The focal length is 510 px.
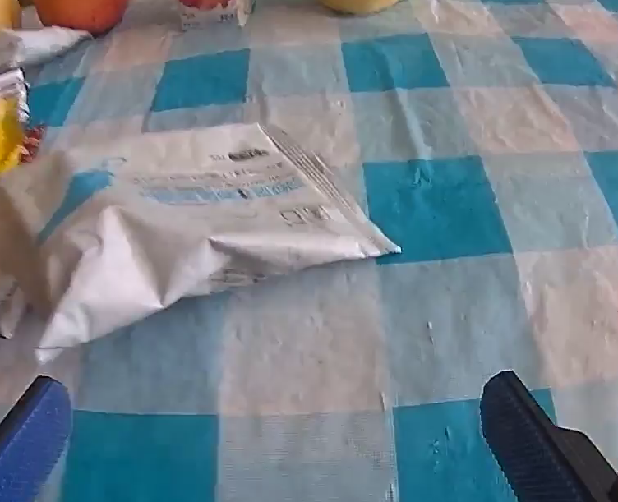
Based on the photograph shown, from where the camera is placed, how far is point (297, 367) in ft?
0.534

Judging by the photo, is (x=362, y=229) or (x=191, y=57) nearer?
(x=362, y=229)

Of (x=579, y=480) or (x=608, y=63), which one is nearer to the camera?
(x=579, y=480)

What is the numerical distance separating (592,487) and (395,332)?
0.341ft

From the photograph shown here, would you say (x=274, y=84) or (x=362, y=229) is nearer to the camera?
(x=362, y=229)

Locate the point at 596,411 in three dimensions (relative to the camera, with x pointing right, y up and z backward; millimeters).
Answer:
(96, -53, -143)

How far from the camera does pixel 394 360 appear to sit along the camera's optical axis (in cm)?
16.2

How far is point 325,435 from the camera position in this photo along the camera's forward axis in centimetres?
14.8

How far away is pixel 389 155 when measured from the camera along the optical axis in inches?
8.68

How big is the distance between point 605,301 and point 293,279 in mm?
119

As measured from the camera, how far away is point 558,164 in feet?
0.691

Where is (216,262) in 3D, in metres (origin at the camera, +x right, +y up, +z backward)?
(-0.031, -0.004, -0.168)

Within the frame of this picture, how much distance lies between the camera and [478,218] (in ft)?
0.642

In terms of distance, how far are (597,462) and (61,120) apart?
0.292m

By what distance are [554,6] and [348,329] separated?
0.986 feet

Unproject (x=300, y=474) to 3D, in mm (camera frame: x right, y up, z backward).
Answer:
(-2, -67, -141)

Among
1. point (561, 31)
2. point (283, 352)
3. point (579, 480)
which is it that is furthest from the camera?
point (561, 31)

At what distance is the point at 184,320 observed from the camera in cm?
17.6

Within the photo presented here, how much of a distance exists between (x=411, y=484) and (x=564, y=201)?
134 mm

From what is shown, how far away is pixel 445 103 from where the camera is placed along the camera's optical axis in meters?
0.242

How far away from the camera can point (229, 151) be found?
0.723ft

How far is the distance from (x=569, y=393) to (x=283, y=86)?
201mm

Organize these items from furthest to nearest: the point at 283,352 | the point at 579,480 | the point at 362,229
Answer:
the point at 362,229 > the point at 283,352 > the point at 579,480
